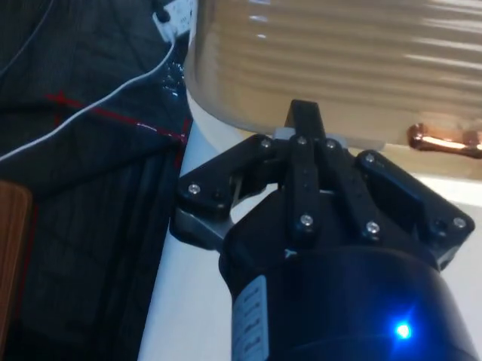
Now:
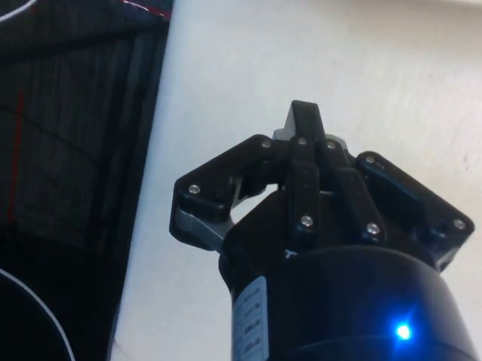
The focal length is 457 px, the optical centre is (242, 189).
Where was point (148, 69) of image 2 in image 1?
[156, 181]
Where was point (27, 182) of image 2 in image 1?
[36, 282]
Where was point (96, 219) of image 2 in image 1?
[100, 321]
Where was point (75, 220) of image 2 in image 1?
[78, 320]
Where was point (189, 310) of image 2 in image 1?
out of view
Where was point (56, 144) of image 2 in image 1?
[67, 247]
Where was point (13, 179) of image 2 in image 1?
[23, 280]
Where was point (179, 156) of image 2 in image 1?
[183, 283]
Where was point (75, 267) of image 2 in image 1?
out of view
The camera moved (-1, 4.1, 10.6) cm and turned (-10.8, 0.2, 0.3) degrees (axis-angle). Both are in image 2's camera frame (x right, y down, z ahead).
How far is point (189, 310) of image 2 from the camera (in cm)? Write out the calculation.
In image 1: out of view, so can't triangulate
Estimated depth: about 53.5 cm
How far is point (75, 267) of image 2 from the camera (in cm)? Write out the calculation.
In image 1: out of view, so can't triangulate
Estimated depth: about 149.2 cm
